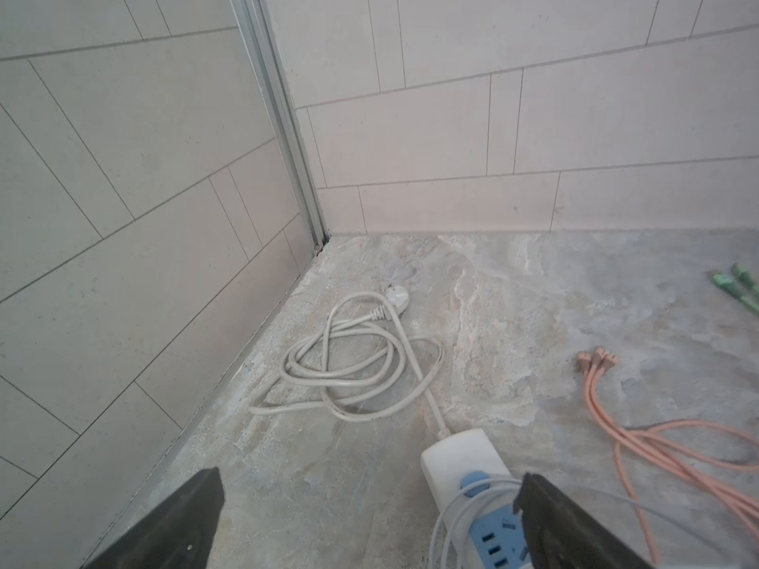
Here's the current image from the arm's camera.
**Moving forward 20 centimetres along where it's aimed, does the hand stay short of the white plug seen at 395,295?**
Yes

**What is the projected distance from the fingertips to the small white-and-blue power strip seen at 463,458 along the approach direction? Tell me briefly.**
9.3 centimetres from the fingertips.

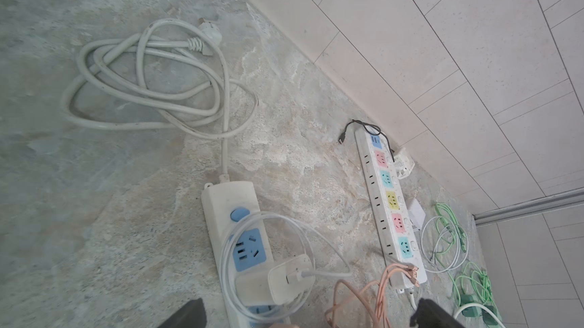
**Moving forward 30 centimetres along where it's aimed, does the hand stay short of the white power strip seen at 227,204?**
No

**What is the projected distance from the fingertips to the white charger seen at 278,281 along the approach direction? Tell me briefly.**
6.4 centimetres from the fingertips.

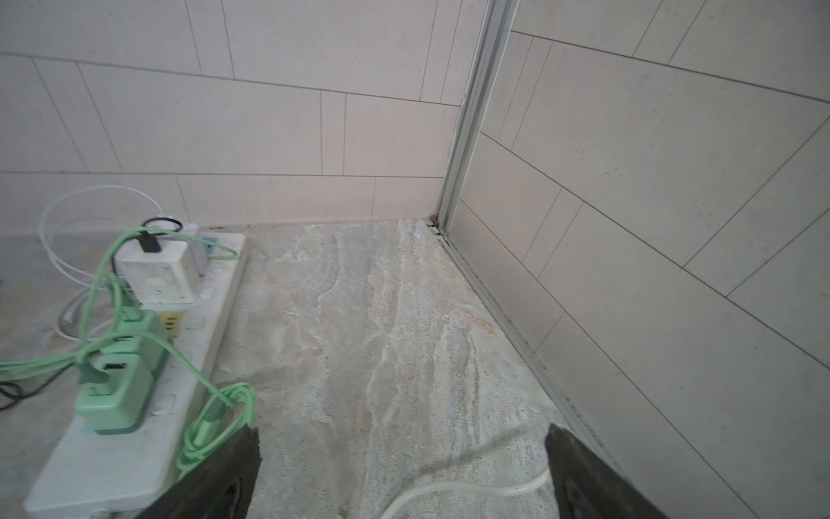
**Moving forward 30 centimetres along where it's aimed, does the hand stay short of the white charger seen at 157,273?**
No

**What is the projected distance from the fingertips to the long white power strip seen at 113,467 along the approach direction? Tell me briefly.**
7.4 centimetres from the fingertips.

